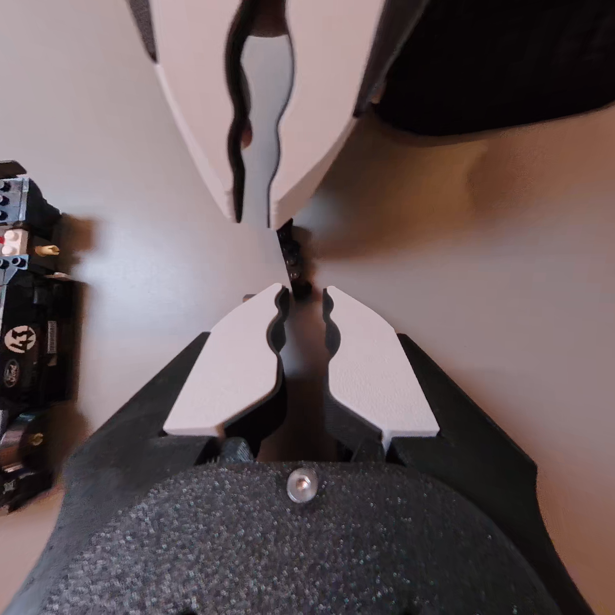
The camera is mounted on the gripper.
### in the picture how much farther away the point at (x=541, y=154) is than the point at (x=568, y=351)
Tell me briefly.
2.3 cm farther.

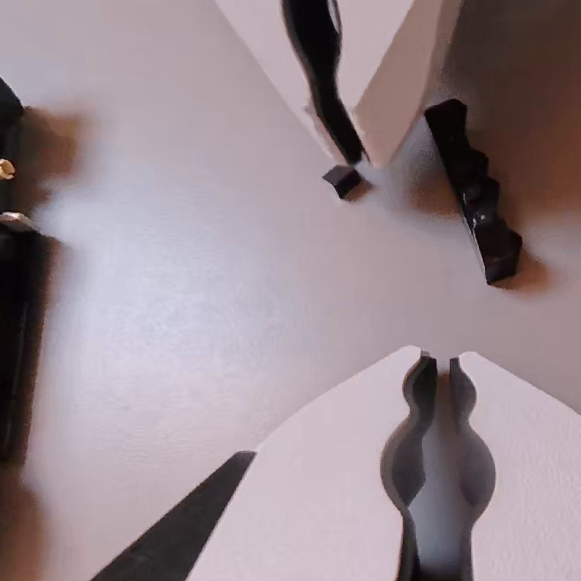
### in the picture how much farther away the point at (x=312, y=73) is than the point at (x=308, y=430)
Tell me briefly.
4.0 cm farther.

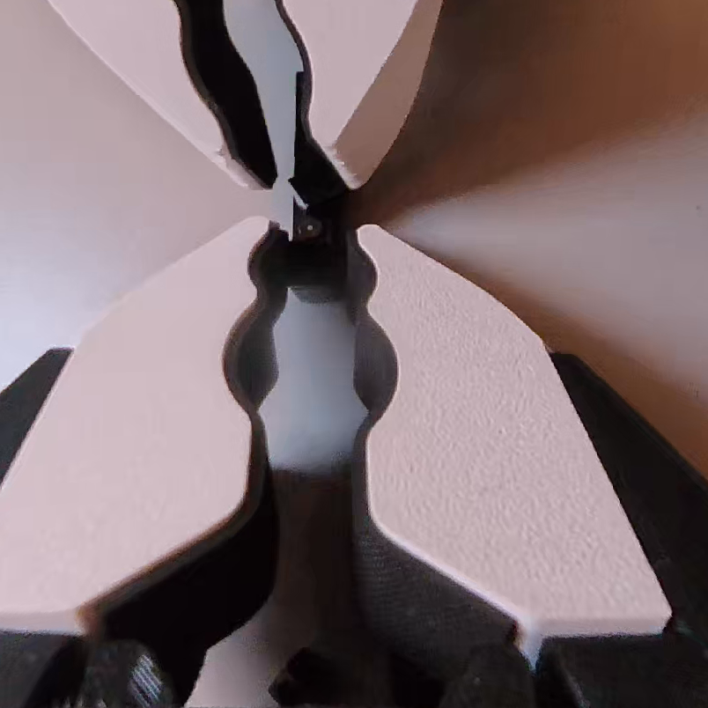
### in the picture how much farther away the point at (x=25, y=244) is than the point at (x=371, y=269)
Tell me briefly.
5.2 cm farther.

